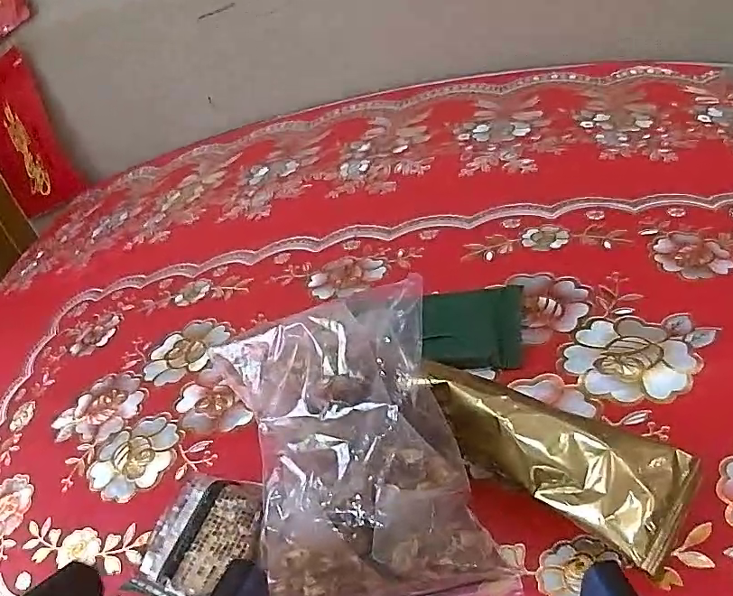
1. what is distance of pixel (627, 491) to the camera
About 15.2 centimeters.
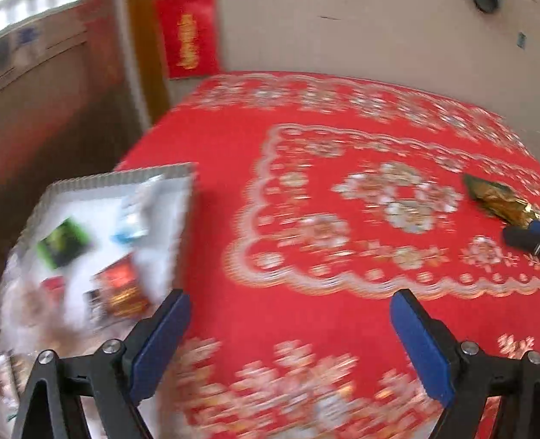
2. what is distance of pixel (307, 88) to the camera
About 51.3 centimeters.
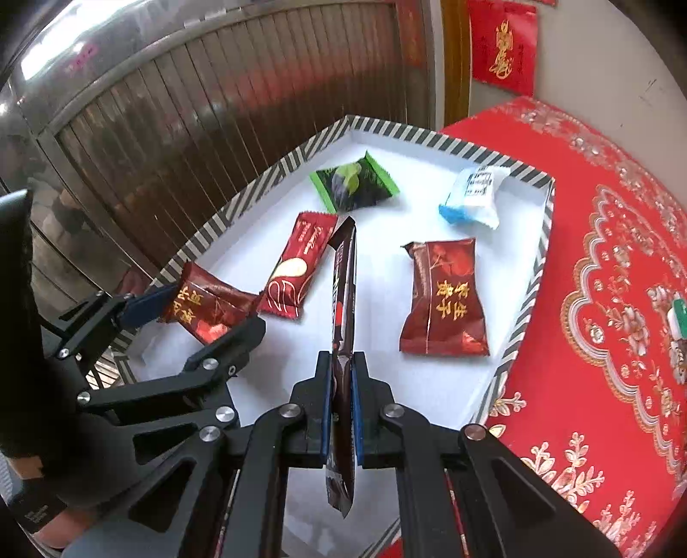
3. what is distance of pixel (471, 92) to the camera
About 49.7 centimeters.
